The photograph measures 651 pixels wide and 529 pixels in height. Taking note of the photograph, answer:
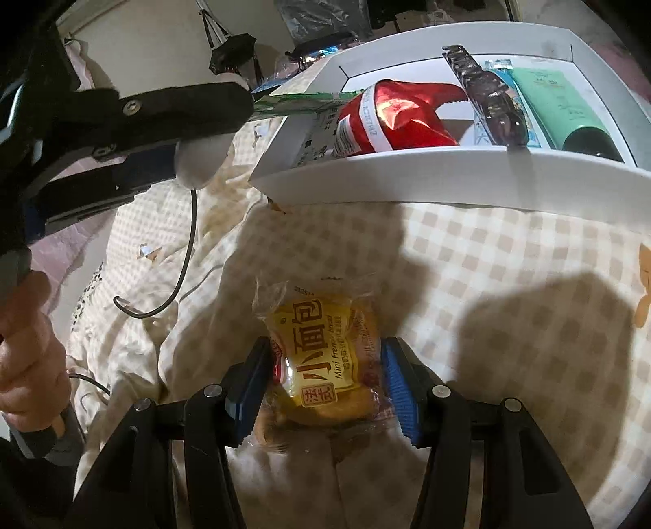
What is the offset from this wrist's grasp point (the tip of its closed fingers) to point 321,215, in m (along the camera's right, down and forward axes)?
(-0.006, -0.079, 0.038)

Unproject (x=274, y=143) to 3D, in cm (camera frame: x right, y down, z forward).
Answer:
(-4.3, -10.9, 17.9)

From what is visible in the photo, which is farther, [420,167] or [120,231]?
[120,231]

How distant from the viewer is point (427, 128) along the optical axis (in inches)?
3.61

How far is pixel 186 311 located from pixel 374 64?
0.31 meters

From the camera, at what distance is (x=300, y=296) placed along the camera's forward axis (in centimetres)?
10.7

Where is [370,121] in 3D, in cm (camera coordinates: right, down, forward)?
(2.1, -7.8, 10.5)

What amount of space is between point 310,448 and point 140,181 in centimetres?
14.2

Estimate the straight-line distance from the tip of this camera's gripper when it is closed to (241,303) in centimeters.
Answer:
6.3

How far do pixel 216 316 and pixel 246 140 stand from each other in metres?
0.30

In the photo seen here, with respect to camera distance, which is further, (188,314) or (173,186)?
(173,186)

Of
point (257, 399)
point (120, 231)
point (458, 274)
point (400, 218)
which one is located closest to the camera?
point (257, 399)

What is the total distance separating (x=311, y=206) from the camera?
0.17m

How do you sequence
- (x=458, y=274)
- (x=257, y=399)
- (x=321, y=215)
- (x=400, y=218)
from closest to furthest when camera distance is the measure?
(x=257, y=399) → (x=458, y=274) → (x=400, y=218) → (x=321, y=215)

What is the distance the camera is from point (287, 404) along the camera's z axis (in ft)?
0.29

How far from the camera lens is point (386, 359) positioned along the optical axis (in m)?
0.10

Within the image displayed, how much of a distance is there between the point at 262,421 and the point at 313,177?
0.432ft

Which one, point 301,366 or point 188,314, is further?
point 188,314

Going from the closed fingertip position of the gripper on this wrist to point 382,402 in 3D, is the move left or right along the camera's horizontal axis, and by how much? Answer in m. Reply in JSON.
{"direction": "right", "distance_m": 0.021}

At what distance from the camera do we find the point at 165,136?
5.2cm

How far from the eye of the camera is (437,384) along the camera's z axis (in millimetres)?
75

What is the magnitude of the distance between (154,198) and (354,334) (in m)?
0.46

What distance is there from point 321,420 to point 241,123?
0.11 metres

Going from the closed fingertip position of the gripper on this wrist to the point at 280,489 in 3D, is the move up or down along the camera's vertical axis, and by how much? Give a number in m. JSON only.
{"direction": "down", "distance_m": 0.049}

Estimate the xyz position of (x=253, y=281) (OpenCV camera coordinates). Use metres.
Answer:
(-0.049, 0.002, 0.160)

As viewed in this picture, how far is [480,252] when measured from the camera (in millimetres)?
100

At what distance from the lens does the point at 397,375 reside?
0.08m
